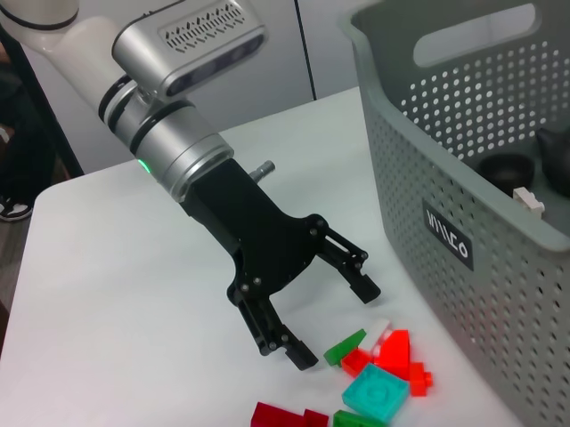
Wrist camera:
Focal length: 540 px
[request] The surface at <427, 299> is it farther from camera than the surface at <142, 253>? Format: JSON
[reply] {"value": false}
[request] Compute the depth of the blocks near <378, 390> in camera coordinates. [metres] Format: JSON
[reply] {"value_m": 0.350}
[request] What's the depth to the surface at <261, 61>, in metres? Format: JSON
[reply] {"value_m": 0.835}
[request] Range to the surface at <15, 197>, in metres? Format: JSON
[reply] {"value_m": 2.435}
[request] Can you tell how far the surface at <492, 242> is from the camera, in metres? Format: JSON
[reply] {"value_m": 0.262}
[request] What's the camera's distance to the surface at <384, 28>, in metres? Format: JSON
[reply] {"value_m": 0.411}
